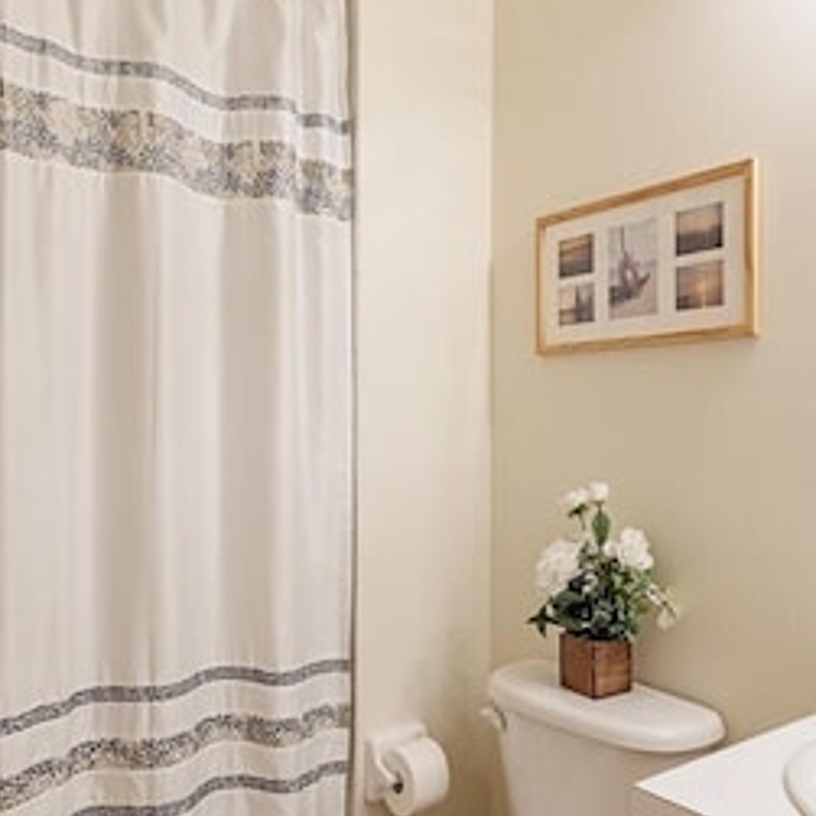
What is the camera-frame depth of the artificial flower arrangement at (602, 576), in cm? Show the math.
Edge pixels: (602, 482), (602, 699)
Physical span across the view ≈ 37.4 cm
Span in pixels = 699 − 482 = 217 px
Focal length ≈ 800 px
Distance from the camera = focal length × physical span ÷ span in pixels = 800 × 37.4 ÷ 217 = 137.9 cm
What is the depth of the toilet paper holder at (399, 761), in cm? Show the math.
Edge pixels: (401, 722), (401, 813)
Physical span across the view ≈ 17.9 cm
Span in pixels = 813 − 722 = 91 px
Distance from the camera = focal length × physical span ÷ span in pixels = 800 × 17.9 ÷ 91 = 157.4 cm
